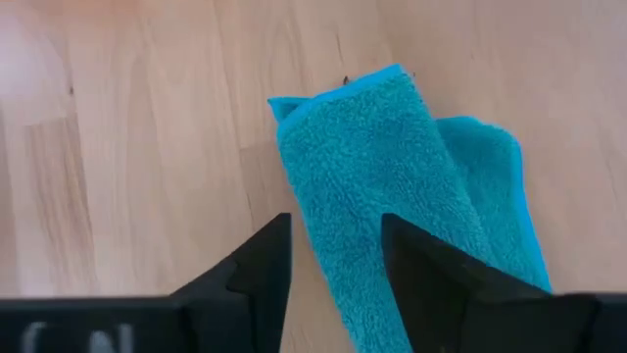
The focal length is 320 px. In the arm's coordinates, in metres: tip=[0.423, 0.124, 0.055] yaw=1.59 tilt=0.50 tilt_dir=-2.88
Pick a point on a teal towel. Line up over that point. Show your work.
Teal towel: pixel (377, 161)
Spot straight below the gripper: (347, 228)
Error right in the image ≈ 0.015 m
Error up in the image ≈ 0.030 m
Image right, in the arm's axes = (cos(yaw), sin(yaw)) = (cos(1.59), sin(1.59)) = (-0.019, 1.000)
Image up, in the arm's axes = (-sin(yaw), cos(yaw)) = (-1.000, -0.019)
Move = error right · image right + error up · image up = 0.015 · (-0.019, 1.000) + 0.030 · (-1.000, -0.019) = (-0.030, 0.014) m
New position = tip + move = (0.423, 0.124) + (-0.030, 0.014) = (0.393, 0.138) m
Distance to move = √((-0.030)² + 0.014²) = 0.033 m
Lined up to begin with (within 0.02 m)? 0.033 ≥ 0.02, so no
